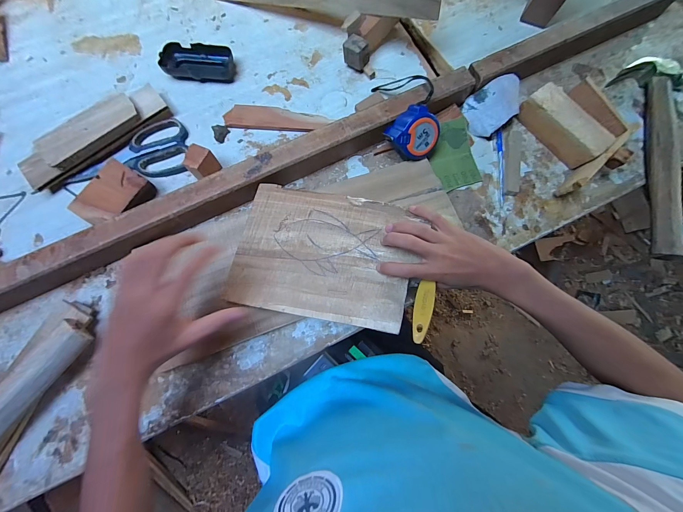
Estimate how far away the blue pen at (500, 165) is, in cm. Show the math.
Edge pixels: (498, 132), (501, 208)
Physical span across the line of sight ≈ 11.4 cm
Span in the image = √((501 − 498)² + (208 − 132)²) = 76 px
Focal length ≈ 290 px
Depth = focal length × physical span / span in the image = 290 × 11.4 / 76 = 43.5 cm
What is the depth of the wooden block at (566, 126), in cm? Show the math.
Edge pixels: (529, 96), (597, 156)
Physical span across the line of sight ≈ 13.3 cm
Span in the image = √((597 − 529)² + (156 − 96)²) = 91 px
Depth = focal length × physical span / span in the image = 290 × 13.3 / 91 = 42.4 cm
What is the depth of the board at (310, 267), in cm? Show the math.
Edge pixels: (244, 228), (419, 260)
Physical span across the line of sight ≈ 22.1 cm
Span in the image = √((419 − 244)² + (260 − 228)²) = 178 px
Depth = focal length × physical span / span in the image = 290 × 22.1 / 178 = 36.0 cm
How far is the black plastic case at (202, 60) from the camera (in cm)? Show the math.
Edge pixels: (157, 60), (236, 68)
Physical span across the line of sight ≈ 12.9 cm
Span in the image = √((236 − 157)² + (68 − 60)²) = 79 px
Depth = focal length × physical span / span in the image = 290 × 12.9 / 79 = 47.4 cm
